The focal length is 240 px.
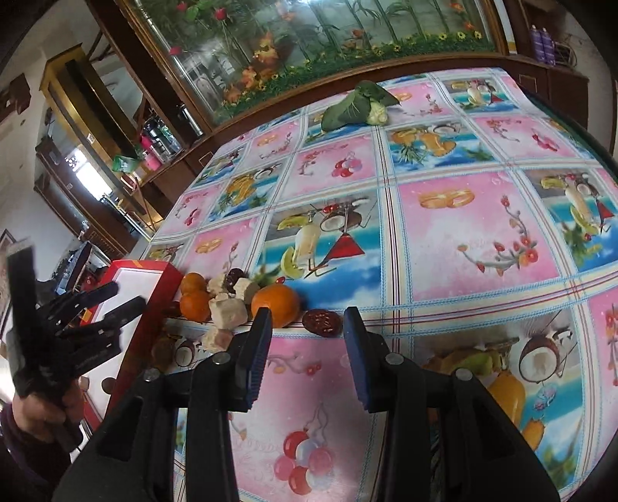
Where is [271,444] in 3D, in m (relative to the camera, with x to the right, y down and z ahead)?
(-0.023, 0.125, 0.118)

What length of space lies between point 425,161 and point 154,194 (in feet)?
7.38

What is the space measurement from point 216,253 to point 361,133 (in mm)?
279

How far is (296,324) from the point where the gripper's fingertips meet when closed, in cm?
4.8

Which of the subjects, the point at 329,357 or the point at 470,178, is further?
the point at 470,178

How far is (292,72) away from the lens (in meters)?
1.00

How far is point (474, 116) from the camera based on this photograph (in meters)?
0.25

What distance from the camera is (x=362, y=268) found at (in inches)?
7.13

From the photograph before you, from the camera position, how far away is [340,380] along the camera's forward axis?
134mm

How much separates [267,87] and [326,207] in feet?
4.01

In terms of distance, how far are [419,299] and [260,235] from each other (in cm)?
18.3

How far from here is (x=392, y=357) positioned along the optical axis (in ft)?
0.25

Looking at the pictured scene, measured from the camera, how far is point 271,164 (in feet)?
1.29

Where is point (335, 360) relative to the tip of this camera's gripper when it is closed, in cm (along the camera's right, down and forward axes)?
(1.8, 3.3, 1.5)

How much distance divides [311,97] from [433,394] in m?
1.28

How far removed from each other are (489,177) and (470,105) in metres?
0.23

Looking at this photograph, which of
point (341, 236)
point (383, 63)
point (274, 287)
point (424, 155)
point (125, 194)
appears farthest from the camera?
point (125, 194)

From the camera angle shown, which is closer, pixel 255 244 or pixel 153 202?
pixel 255 244

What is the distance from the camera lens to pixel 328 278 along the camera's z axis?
189mm

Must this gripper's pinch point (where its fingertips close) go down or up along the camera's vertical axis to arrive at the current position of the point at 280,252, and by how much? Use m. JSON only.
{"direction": "up", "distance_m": 0.038}

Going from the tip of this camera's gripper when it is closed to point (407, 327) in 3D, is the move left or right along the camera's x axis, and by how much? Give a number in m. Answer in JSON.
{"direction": "right", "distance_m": 0.063}

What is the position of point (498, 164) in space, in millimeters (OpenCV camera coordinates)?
(204, -96, 178)

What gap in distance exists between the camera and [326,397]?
129 mm

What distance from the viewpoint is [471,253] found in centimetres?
14.4

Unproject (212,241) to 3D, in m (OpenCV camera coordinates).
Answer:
(-0.129, -0.019, 0.310)

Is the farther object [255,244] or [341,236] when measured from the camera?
[255,244]

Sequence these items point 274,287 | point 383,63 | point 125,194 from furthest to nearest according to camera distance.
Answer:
point 125,194 → point 383,63 → point 274,287
